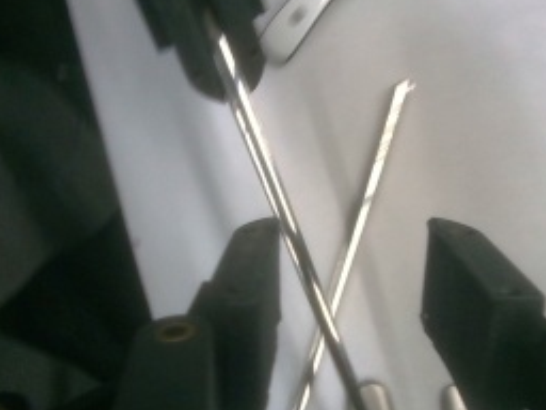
Tell me which of pixel (344,208) and pixel (18,195) is more distant from the lens.
pixel (18,195)

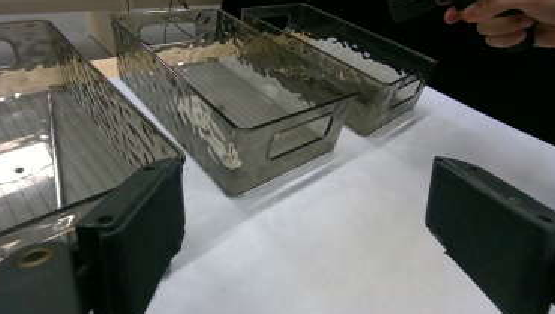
Tell me which of pixel (143,126) and pixel (459,239) is more distant from the lens.
pixel (143,126)

